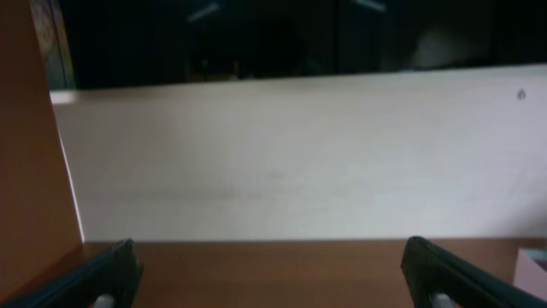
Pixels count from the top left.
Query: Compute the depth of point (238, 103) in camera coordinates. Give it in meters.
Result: 0.627 m
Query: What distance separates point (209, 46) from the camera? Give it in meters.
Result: 0.725 m
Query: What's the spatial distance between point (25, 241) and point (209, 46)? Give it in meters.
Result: 0.602 m
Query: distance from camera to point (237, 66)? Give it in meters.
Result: 0.729 m
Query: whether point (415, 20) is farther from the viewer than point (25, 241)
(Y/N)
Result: Y
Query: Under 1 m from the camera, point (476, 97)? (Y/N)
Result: Y
